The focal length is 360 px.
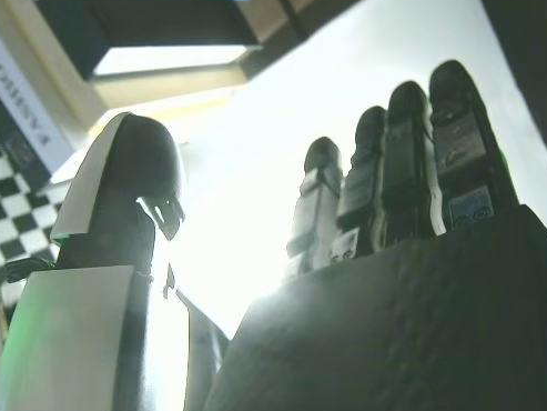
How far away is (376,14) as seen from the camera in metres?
0.454

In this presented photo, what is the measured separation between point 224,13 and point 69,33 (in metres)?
0.134

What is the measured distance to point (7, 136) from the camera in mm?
288

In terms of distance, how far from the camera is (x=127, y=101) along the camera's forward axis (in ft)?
0.864

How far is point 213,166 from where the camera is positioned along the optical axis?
64.9 centimetres

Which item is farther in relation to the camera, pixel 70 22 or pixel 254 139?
pixel 254 139

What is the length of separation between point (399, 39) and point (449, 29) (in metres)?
0.060

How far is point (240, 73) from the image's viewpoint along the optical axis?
0.376 m

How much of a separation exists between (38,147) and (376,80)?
38.3 centimetres

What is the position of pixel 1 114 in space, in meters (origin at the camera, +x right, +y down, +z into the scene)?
(-0.190, -0.063, 0.281)

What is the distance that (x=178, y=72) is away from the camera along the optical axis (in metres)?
0.310

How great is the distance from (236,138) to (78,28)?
0.384 metres

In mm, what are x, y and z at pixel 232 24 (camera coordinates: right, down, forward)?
(-34, -155, 326)

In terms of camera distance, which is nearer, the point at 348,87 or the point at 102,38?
the point at 102,38

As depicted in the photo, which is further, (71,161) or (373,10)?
(373,10)

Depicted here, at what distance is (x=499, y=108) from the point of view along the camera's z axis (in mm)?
422

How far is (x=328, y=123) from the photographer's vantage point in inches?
20.83

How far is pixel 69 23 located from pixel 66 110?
0.187ft

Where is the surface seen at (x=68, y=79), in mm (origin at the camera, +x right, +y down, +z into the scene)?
(-132, -82, 256)

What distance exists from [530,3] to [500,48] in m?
0.053

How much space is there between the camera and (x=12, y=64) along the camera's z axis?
0.835 ft
